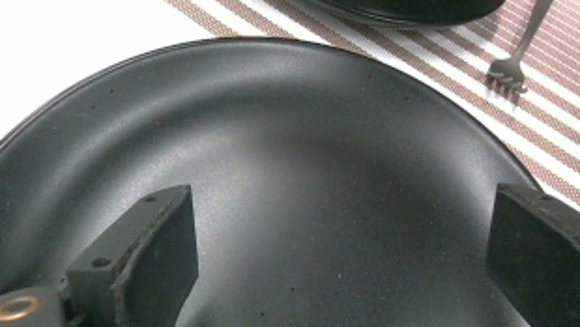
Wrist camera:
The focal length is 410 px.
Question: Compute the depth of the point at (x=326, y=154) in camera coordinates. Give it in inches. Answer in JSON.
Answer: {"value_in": 6.8}

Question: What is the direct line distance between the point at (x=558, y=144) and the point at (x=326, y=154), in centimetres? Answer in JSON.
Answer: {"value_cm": 15.6}

